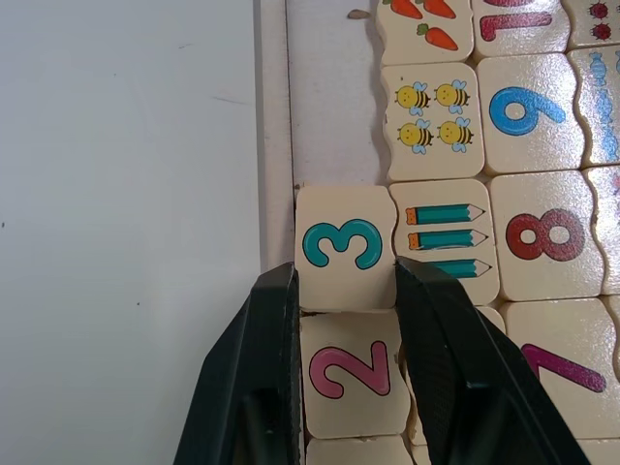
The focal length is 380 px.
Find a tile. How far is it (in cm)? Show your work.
Pixel: (549, 259)
Edges: (539, 173), (554, 297)
Size in the image = sqrt((554 - 539)^2 + (297 - 173)^2) = 125 px
Physical size ≈ 3.5 cm
Depth = focal length * physical size / size in the image = 380 * 3.5 / 125 = 10.6 cm
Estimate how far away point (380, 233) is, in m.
0.10
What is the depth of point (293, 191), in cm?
11.3
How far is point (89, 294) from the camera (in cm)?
11.3
